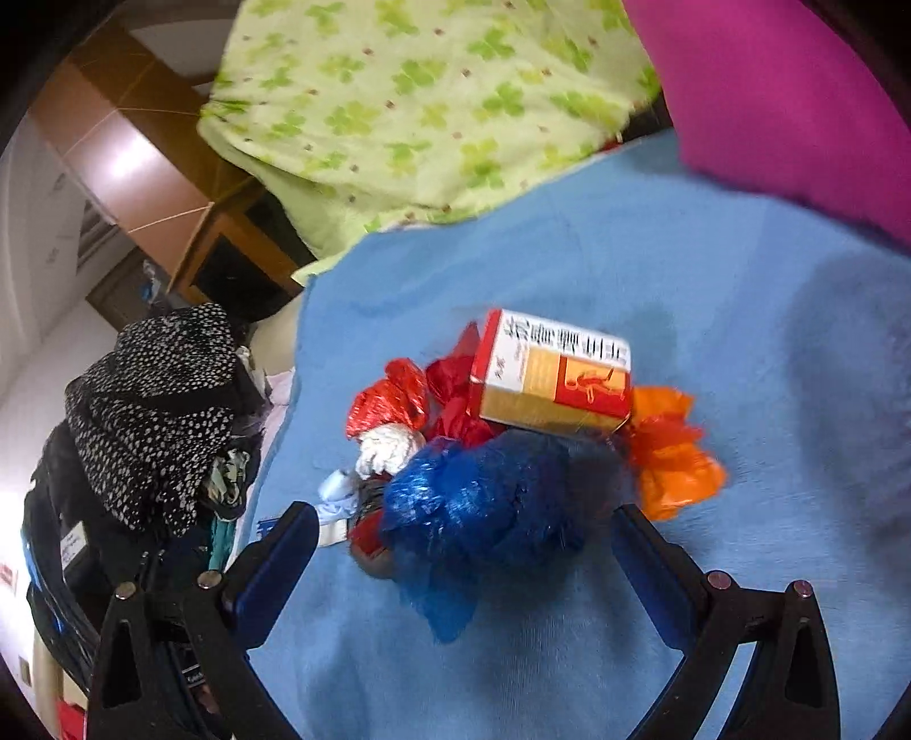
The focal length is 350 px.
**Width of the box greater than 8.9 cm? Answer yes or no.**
No

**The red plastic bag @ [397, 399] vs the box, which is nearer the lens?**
The nearer one is the box.

